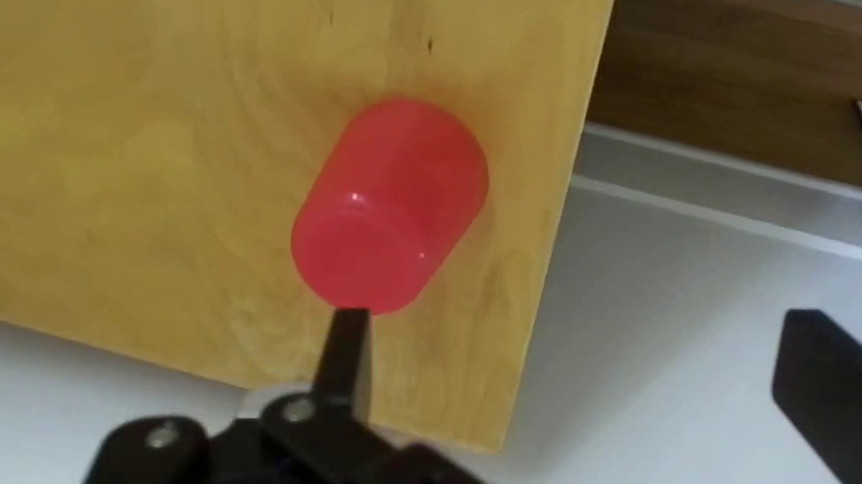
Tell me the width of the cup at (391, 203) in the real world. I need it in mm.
65 mm
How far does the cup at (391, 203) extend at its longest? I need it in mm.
101 mm
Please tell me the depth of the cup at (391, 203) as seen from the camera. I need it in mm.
288 mm
